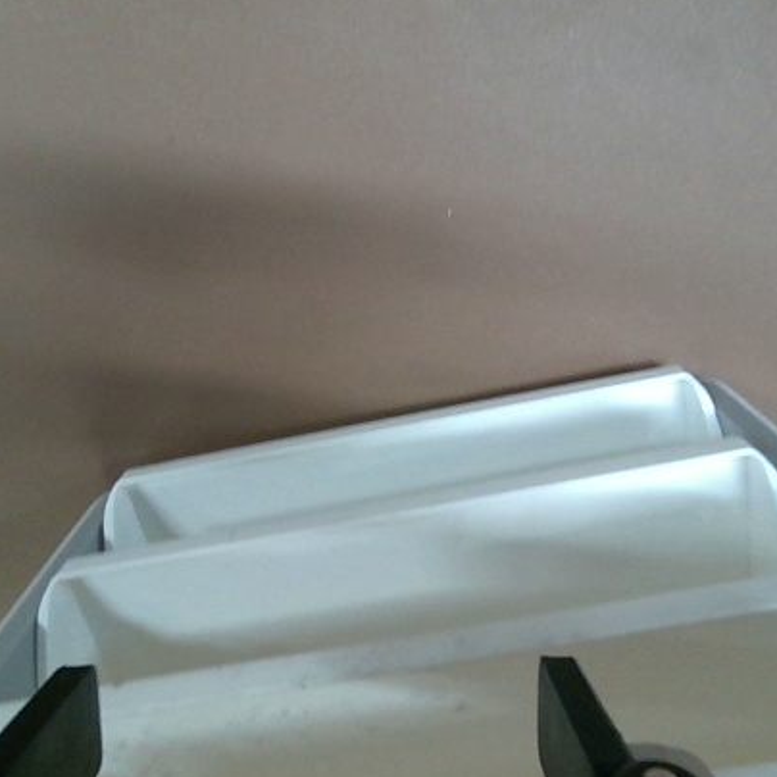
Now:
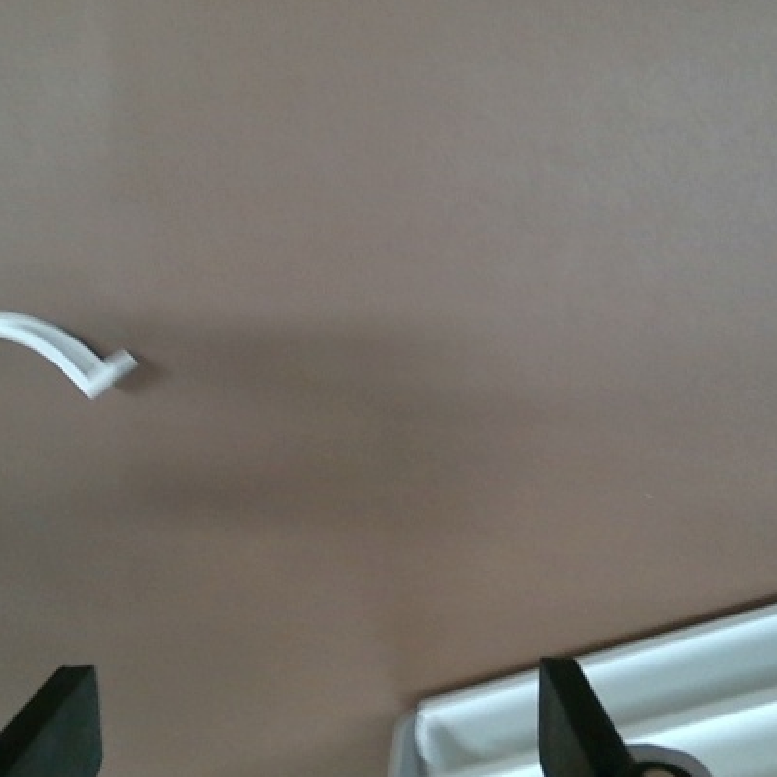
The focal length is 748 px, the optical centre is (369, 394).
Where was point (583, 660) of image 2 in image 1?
[342, 430]
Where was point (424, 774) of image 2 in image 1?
[101, 549]
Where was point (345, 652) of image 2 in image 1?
[31, 395]
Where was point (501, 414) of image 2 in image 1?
[255, 59]
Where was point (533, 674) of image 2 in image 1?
[275, 442]
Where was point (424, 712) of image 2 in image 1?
[121, 483]
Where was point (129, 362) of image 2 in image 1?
out of view
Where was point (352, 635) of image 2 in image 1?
[41, 372]
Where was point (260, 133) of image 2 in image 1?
out of view
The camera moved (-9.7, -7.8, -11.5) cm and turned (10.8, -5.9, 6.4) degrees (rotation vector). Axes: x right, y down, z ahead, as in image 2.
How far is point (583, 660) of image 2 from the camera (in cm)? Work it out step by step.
Match in image 1: (342, 430)
Lens distortion: small
Corrected for the turn = (342, 430) rotated by (-10.8, 5.9, -6.4) degrees = (432, 573)
Disparity in x = 432 - 583 = -151 px
Pixels from centre = 432 - 369 = 63 px
Depth = (focal length · move right - pixels from centre · move ahead) / disparity = (748 · (-9.7) - 63 · (-11.5)) / (-151) = (-7255.6 - (-724.5)) / (-151) = -6531.1 / (-151) = 43.3 cm
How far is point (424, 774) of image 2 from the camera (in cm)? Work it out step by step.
Match in image 1: (101, 549)
Lens distortion: small
Corrected for the turn = (101, 549) rotated by (-10.8, 5.9, -6.4) degrees = (199, 723)
Disparity in x = 199 - 424 = -225 px
Pixels from centre = 199 - 369 = -170 px
Depth = (focal length · move right - pixels from centre · move ahead) / disparity = (748 · (-9.7) - (-170) · (-11.5)) / (-225) = (-7255.6 - 1955) / (-225) = -9210.6 / (-225) = 40.9 cm
